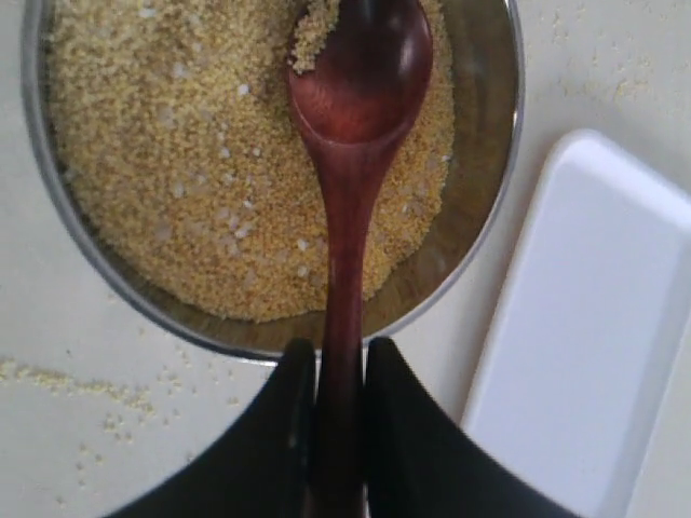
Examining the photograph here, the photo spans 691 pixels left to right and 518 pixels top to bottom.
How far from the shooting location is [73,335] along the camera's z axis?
17.1cm

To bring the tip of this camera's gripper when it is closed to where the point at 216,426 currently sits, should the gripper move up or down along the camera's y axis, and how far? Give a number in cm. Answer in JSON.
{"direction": "down", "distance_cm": 4.0}

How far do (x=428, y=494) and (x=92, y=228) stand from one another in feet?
0.30

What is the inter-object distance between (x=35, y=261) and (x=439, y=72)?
14.0cm

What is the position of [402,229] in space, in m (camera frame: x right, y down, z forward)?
(0.019, -0.003, 0.176)

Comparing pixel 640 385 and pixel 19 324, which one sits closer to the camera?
pixel 19 324

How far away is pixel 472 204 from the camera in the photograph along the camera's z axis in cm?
17.7

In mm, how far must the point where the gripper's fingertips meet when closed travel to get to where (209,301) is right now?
44

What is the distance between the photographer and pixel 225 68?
14.4 centimetres

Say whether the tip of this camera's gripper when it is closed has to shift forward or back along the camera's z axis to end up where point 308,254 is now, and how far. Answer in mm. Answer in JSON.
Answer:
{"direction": "forward", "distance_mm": 40}

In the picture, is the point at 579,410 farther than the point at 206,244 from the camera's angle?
Yes

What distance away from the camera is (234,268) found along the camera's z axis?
0.15 m

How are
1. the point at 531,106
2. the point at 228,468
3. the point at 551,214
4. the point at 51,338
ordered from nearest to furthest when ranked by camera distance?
the point at 228,468 < the point at 51,338 < the point at 531,106 < the point at 551,214

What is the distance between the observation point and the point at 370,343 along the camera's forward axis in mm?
117

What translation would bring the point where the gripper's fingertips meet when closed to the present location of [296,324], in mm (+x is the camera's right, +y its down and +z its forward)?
(-13, -6, 36)

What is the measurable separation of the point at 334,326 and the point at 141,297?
0.04 metres

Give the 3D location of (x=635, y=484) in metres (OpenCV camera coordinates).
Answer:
(0.205, 0.173, 0.377)

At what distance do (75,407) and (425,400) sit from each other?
0.13 metres

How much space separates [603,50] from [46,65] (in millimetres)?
278

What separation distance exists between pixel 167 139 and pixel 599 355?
307mm

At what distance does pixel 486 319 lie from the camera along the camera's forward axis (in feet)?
0.91

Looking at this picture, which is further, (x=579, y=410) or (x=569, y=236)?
(x=579, y=410)

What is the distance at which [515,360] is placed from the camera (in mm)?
293

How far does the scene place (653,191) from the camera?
331 millimetres

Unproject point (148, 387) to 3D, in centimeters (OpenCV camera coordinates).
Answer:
(-6.8, 5.3, 18.7)

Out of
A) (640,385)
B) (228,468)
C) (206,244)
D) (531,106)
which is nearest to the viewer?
(228,468)

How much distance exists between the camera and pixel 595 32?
0.29 m
